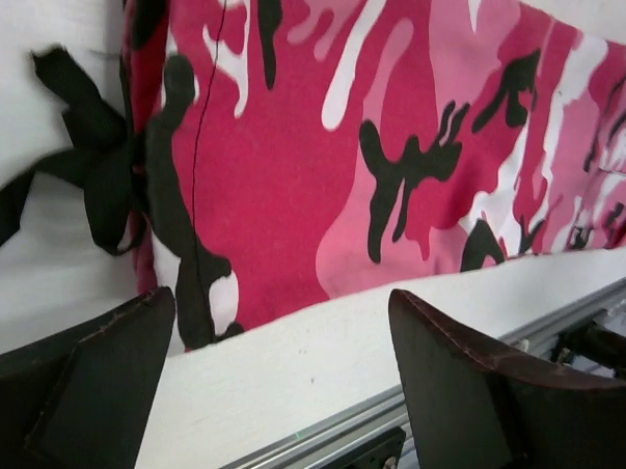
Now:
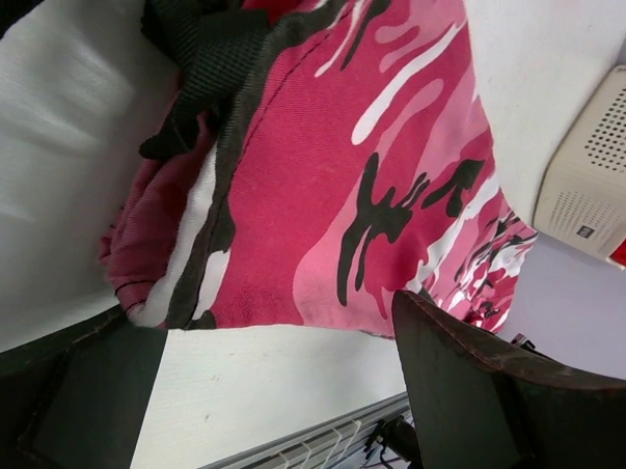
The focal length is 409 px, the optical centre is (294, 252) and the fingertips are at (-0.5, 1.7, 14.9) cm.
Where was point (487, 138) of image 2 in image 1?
[529, 23]
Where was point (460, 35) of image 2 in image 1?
out of view
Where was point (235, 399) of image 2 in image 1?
[334, 361]
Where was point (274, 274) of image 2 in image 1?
[293, 267]
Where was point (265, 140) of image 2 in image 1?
[214, 187]
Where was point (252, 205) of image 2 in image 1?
[236, 233]
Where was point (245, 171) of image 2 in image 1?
[207, 218]
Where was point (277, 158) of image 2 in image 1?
[241, 187]
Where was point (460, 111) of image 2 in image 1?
[453, 30]
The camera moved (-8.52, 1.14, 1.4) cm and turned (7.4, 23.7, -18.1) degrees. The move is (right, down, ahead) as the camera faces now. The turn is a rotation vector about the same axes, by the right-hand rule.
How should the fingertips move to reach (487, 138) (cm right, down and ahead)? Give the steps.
Match in image 1: (529, 23)
Lens distortion: small
With the camera's turn undone = (529, 23) rotated by (-7.4, -23.7, 18.1) degrees = (373, 158)
Shift in x = 373 - 487 = -114 px
Pixels from centre = 373 - 294 = 79 px
Depth = (focal length · move right - pixels from centre · move ahead) / shift = (409 · (-8.52) - 79 · 1.4) / (-114) = (-3484.68 - 110.6) / (-114) = -3595.28 / (-114) = 31.5 cm
Right of the camera ≈ 15.0 cm
Down from the camera ≈ -8.9 cm
Offset = (right, down, depth) - fingertips = (15.0, -8.9, 31.5) - (-0.5, 1.7, 14.9) = (15.5, -10.6, 16.6) cm
Between the fingers? no
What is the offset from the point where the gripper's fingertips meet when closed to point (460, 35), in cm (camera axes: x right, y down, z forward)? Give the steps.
Match in image 1: out of view, so can't triangulate
Estimated depth ≈ 20.9 cm
Right of the camera ≈ 8.6 cm
Down from the camera ≈ -11.3 cm
Offset = (right, down, depth) - fingertips = (8.6, -11.3, 20.9) - (-0.5, 1.7, 14.9) = (9.1, -13.0, 6.0) cm
Between the fingers? no
